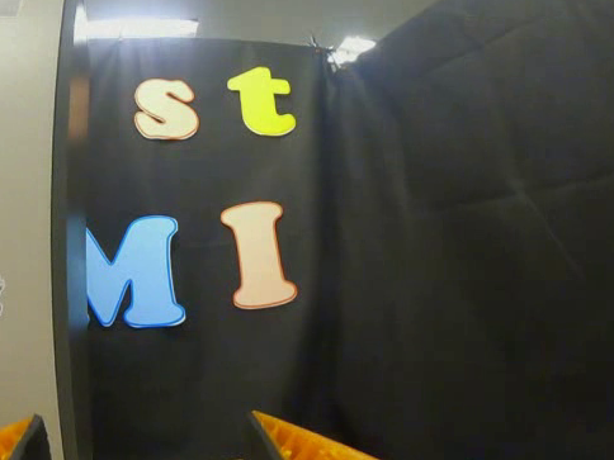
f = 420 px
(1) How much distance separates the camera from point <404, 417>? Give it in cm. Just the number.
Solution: 80.4
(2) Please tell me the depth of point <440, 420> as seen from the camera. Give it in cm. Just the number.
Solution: 74.2
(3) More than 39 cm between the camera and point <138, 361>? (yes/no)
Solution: Yes
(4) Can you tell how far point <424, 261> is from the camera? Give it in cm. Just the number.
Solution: 89.8
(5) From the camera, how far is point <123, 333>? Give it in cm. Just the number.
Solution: 82.0
